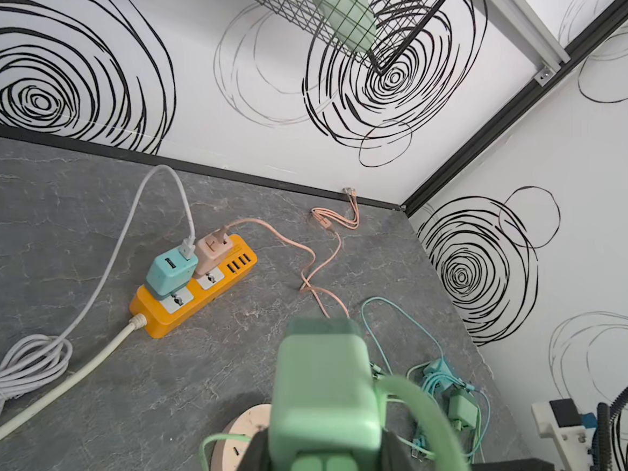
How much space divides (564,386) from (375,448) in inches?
30.70

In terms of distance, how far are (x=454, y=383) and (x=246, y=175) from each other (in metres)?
0.491

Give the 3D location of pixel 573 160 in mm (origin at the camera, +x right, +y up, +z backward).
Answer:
(502, 135, -681)

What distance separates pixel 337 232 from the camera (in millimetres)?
684

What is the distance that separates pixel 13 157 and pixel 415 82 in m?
0.586

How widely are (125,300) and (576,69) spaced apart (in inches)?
33.76

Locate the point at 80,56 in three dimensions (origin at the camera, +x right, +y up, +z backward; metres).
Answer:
(-0.273, 0.197, -0.437)

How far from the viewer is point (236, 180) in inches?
24.70

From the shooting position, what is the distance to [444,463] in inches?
2.67

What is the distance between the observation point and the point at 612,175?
0.631 meters

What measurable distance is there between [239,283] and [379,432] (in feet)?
1.420

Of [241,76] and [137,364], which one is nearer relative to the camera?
[137,364]

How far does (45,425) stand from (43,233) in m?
0.182

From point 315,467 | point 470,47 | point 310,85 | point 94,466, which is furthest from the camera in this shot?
point 470,47

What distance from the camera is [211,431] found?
1.207 feet

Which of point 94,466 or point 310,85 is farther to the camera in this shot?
point 310,85

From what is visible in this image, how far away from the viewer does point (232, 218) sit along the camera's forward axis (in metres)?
0.552

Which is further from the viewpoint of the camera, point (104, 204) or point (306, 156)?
point (306, 156)

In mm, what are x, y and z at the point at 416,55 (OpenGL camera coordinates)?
(170, 278, -593)

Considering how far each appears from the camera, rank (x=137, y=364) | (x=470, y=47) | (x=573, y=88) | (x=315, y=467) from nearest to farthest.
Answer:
(x=315, y=467) → (x=137, y=364) → (x=470, y=47) → (x=573, y=88)

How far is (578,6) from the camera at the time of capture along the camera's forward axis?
608 mm

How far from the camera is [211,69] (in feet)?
1.649

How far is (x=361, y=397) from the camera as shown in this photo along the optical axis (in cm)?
7.7
